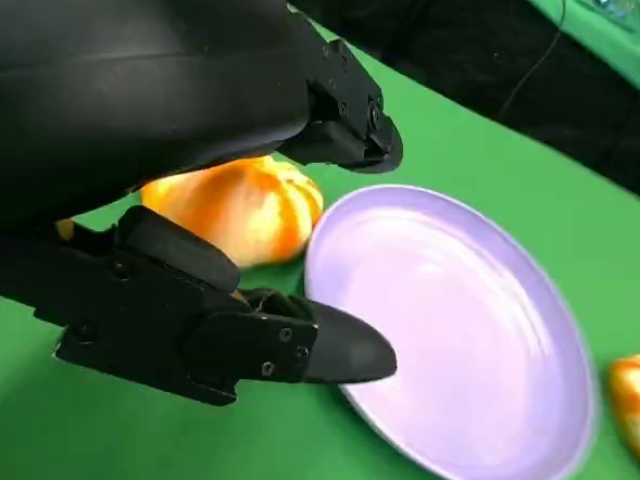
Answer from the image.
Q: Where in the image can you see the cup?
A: This photo doesn't show any cup.
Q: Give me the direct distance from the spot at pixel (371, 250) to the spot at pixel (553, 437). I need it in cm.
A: 15.4 cm
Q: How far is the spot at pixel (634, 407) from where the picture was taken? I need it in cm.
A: 28.1 cm
